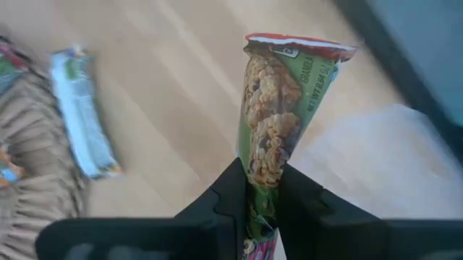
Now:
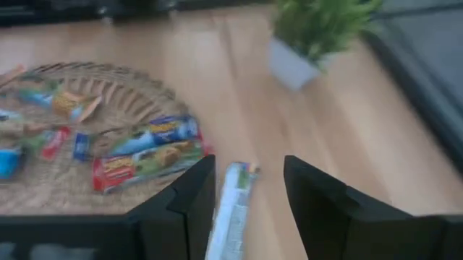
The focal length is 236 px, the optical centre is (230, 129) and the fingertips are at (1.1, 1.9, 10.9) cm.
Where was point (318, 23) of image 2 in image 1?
out of view
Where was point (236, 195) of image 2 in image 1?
[71, 88]
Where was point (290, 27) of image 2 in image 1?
out of view
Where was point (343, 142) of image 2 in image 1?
out of view
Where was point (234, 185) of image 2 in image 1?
[65, 78]
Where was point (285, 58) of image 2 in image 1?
out of view
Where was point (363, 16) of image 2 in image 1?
out of view
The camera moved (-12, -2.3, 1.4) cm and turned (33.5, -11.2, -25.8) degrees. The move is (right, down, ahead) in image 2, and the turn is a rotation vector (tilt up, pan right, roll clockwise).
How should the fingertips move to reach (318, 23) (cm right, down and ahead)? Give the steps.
Match in image 1: out of view, so can't triangulate
Estimated depth ≈ 24.1 cm
Right of the camera ≈ 9.1 cm
Down from the camera ≈ -11.0 cm
Offset = (right, down, depth) - fingertips = (9.1, -11.0, 24.1) - (1.1, 1.9, 10.9) = (8.0, -12.9, 13.2) cm
Would the fingertips close on that exact spot? no
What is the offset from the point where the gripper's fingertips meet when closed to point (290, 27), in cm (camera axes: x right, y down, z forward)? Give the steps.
Match in image 1: out of view, so can't triangulate
Estimated depth ≈ 26.8 cm
Right of the camera = (x - centre x) * depth / focal length = (290 - 230) * 26.8 / 236 = 6.8 cm
Down from the camera = (y - centre y) * depth / focal length = (27 - 129) * 26.8 / 236 = -11.6 cm
Offset = (right, down, depth) - fingertips = (6.8, -11.6, 26.8) - (1.1, 1.9, 10.9) = (5.7, -13.5, 15.9) cm
Would the fingertips close on that exact spot? no
